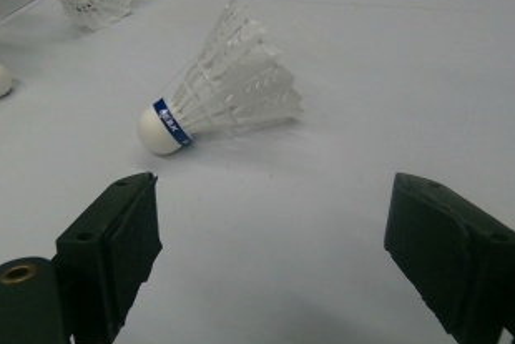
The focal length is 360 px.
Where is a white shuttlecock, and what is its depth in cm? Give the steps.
Location: (95, 7)
Endpoints: (63, 9), (130, 9)
Size in the image = 130 - 63 = 67 px
Physical size ~ 5.6 cm
Depth = focal length * physical size / size in the image = 360 * 5.6 / 67 = 30.1 cm
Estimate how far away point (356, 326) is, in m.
0.12
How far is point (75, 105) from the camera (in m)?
0.24
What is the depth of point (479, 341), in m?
0.07
